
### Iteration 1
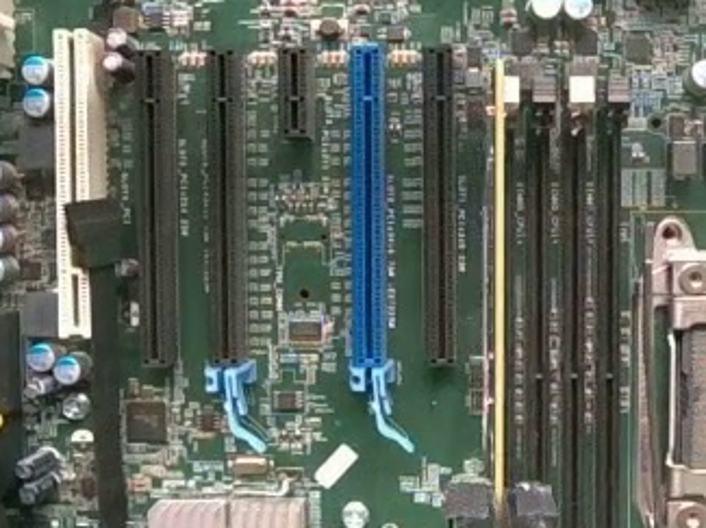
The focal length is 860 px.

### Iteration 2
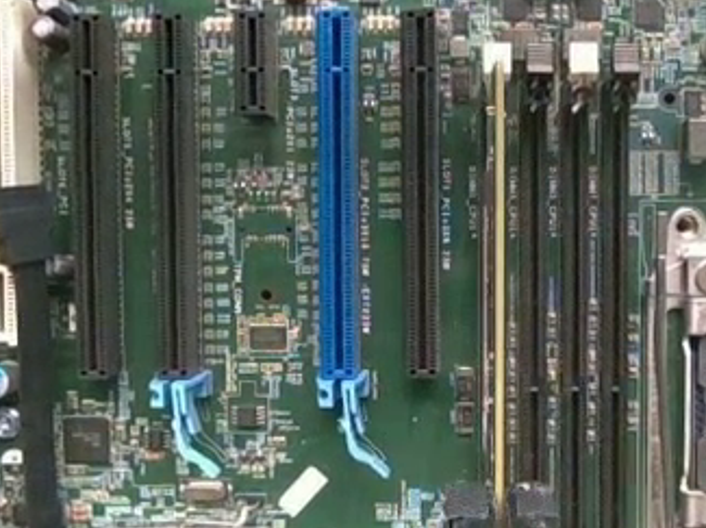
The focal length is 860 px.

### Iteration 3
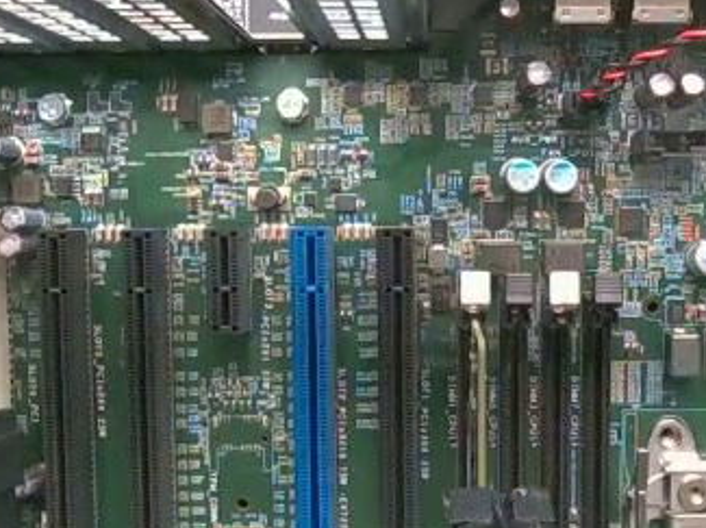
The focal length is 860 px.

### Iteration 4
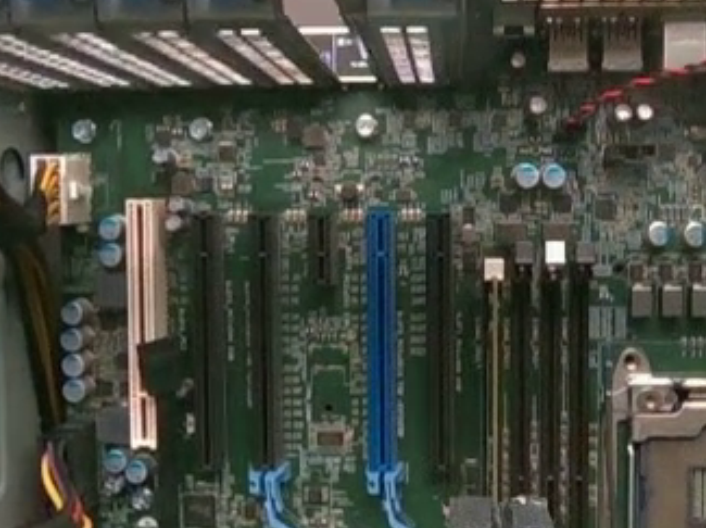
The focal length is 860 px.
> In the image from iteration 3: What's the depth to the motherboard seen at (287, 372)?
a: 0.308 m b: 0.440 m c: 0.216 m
c
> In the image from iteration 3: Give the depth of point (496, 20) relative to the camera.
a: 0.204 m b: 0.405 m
a
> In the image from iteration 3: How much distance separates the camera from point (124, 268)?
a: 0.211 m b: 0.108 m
a
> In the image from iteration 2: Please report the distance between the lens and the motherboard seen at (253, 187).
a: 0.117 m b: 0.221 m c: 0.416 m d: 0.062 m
b
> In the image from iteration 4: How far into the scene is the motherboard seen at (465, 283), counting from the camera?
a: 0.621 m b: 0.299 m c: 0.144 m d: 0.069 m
b
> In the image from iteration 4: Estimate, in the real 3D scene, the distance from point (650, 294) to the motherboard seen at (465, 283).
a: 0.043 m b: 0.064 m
b
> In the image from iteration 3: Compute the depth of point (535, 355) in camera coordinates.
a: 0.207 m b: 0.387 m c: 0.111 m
a
